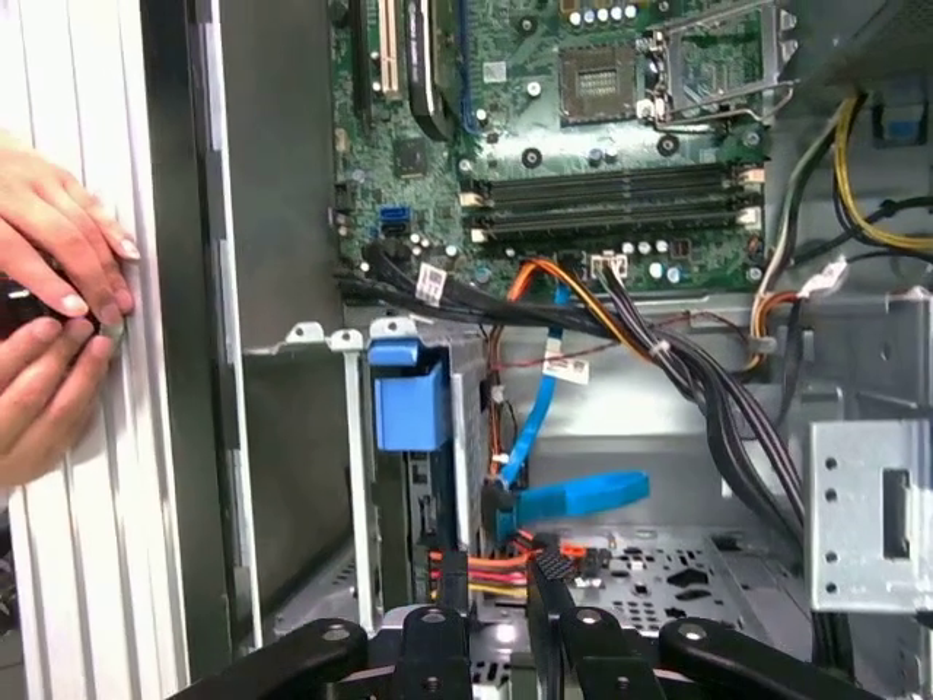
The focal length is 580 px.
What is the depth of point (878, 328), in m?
0.201
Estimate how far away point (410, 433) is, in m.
0.210
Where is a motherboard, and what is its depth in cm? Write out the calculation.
Location: (588, 134)
Edge pixels: (334, 147), (766, 147)
Apparent span = 766 − 334 = 432 px
Real span ≈ 24.5 cm
Distance from the camera = focal length × real span ÷ apparent span = 580 × 24.5 ÷ 432 = 32.9 cm
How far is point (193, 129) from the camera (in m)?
0.200
